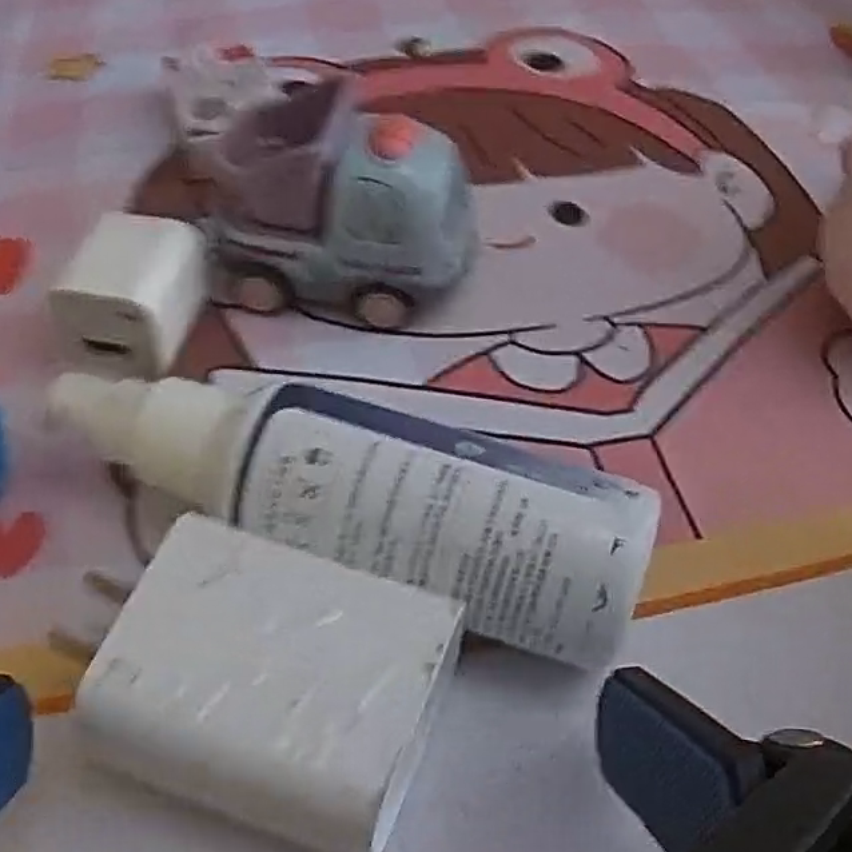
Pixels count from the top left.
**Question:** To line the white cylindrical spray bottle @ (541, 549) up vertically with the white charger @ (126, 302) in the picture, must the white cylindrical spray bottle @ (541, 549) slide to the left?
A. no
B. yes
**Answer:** B

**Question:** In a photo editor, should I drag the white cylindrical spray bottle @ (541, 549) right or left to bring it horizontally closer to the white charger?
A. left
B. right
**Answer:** A

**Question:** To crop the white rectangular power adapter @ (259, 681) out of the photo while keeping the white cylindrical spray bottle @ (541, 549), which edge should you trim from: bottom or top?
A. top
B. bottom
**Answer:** B

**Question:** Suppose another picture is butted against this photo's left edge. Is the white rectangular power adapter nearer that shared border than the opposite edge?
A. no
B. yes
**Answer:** B

